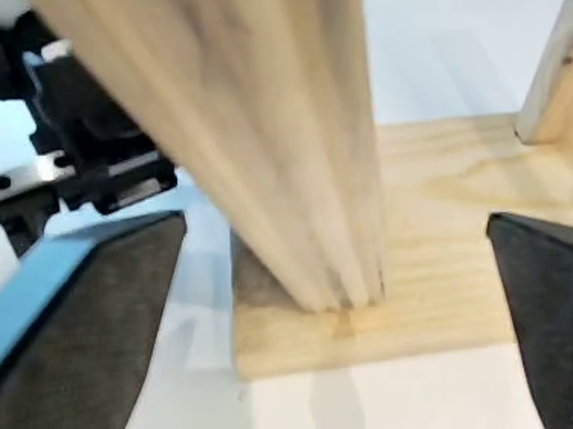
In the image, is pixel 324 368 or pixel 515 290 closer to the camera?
pixel 515 290

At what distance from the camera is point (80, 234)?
80 mm

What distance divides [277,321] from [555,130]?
0.606 feet

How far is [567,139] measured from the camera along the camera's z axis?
0.25 meters

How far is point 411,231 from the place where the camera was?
0.734 feet

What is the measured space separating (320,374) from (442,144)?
0.483ft

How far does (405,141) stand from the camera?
0.878 ft

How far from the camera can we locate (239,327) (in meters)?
0.20

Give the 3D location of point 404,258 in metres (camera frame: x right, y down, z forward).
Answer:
(0.055, 0.021, 0.214)

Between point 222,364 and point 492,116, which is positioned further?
point 492,116

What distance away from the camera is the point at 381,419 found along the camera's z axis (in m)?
0.18

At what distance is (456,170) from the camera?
249 mm

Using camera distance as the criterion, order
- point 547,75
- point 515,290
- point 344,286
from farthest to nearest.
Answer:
1. point 547,75
2. point 344,286
3. point 515,290

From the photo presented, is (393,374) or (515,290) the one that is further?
(393,374)

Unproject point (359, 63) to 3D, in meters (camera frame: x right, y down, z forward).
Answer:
(0.015, -0.030, 0.092)

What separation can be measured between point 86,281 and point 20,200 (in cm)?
14.0

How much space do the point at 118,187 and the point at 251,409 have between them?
0.355 ft

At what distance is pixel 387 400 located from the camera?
190mm

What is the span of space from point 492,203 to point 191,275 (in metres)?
0.16

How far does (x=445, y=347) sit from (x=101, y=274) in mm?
167

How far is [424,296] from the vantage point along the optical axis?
0.659 feet

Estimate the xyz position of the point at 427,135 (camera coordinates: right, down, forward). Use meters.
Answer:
(0.084, -0.047, 0.269)

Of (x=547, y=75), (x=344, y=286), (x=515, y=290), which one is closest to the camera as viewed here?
(x=515, y=290)
